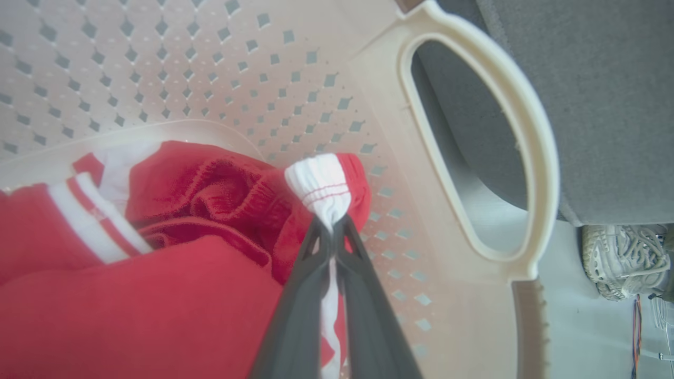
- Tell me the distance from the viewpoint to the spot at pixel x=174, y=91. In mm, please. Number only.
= 133
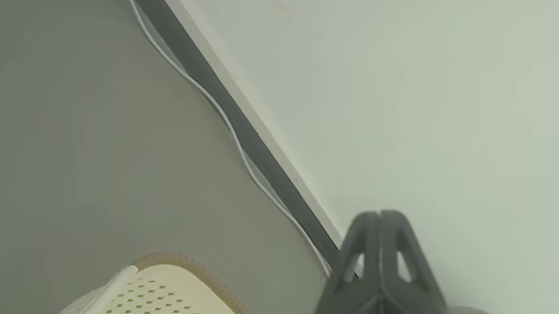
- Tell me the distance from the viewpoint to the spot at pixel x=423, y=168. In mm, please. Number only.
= 767
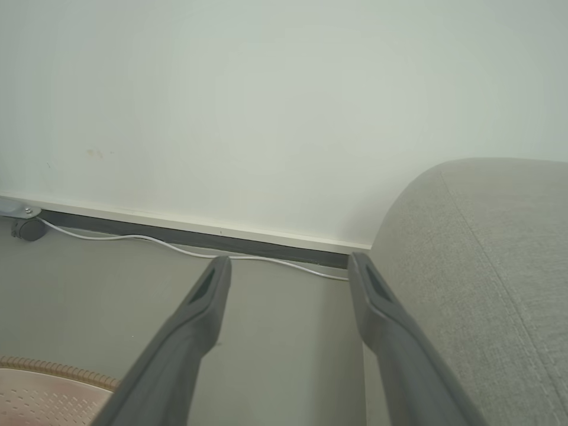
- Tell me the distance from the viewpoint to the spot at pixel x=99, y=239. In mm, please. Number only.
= 697
